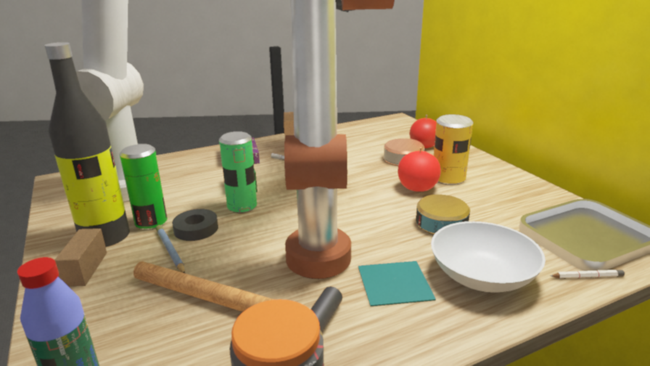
the can at pixel (144, 186) camera range	0.752 metres
the tile at pixel (395, 283) camera depth	0.649 metres
the bottle at pixel (84, 153) z distance from camera	0.679 metres
estimated depth of point (474, 149)	1.083 metres
distance between the bottle at pixel (84, 153) and the tile at pixel (395, 283)	0.471 metres
true distance point (433, 332) to the can at pixel (144, 186)	0.482 metres
point (595, 41) camera range	0.843 metres
closer one (point (433, 332), point (99, 253))	Point (433, 332)
